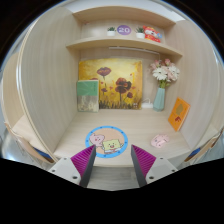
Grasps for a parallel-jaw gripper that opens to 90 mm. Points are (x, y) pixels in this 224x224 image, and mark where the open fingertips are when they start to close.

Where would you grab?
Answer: [[153, 136], [161, 148]]

